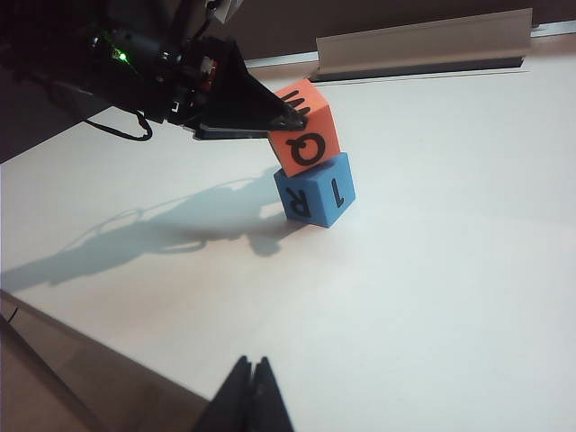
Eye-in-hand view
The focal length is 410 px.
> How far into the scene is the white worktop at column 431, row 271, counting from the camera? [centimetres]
Around 29.4 cm.
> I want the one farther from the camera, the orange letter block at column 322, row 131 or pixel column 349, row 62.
Pixel column 349, row 62.
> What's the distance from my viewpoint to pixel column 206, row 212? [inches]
Around 17.8 in.
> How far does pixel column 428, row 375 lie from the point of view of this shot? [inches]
Around 9.1 in.
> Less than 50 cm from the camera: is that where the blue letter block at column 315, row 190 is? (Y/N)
Y.
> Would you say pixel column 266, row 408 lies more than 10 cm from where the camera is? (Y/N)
N.
